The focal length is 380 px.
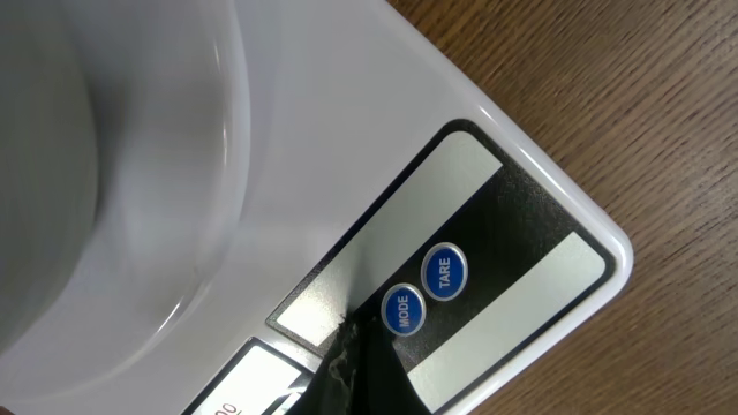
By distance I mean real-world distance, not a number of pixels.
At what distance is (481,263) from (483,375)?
34 millimetres

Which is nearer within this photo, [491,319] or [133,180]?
[133,180]

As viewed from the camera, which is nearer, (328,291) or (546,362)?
(328,291)

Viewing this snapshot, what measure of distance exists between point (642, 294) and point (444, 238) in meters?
0.066

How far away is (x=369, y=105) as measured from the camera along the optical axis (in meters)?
0.077

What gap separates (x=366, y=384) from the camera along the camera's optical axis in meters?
0.062

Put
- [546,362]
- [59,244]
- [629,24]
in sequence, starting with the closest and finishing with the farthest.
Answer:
[59,244] → [629,24] → [546,362]

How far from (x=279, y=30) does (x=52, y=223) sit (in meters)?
0.055

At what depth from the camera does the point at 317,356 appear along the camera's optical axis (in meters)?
0.098

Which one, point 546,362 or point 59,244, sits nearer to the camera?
point 59,244

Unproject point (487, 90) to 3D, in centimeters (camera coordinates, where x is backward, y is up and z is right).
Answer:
(-9.5, 3.0, 3.0)

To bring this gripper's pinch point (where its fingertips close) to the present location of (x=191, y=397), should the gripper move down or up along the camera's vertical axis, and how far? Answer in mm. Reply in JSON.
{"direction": "down", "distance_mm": 19}

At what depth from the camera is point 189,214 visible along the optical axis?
2.85 inches

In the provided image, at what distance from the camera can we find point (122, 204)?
69 mm

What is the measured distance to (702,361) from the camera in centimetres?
10.9

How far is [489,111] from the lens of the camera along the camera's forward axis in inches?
3.03

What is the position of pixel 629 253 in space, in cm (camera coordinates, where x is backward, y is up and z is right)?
(-8.9, -1.1, 6.2)

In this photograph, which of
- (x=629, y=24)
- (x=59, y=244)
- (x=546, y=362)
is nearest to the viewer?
(x=59, y=244)

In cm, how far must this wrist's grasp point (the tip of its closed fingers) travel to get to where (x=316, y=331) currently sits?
1.3

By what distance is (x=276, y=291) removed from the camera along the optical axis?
9.1cm

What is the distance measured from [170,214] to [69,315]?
0.110 feet

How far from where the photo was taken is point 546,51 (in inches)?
3.61

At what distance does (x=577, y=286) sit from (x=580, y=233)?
14mm

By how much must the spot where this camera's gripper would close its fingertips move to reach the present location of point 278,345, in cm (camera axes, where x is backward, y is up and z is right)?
(-0.2, -0.2, -2.3)

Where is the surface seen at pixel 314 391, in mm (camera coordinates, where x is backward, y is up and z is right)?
(-59, -29, -9)

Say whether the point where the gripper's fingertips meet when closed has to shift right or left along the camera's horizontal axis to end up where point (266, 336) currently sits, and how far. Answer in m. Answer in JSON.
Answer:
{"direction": "left", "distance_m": 0.026}

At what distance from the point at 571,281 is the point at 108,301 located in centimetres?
10.4
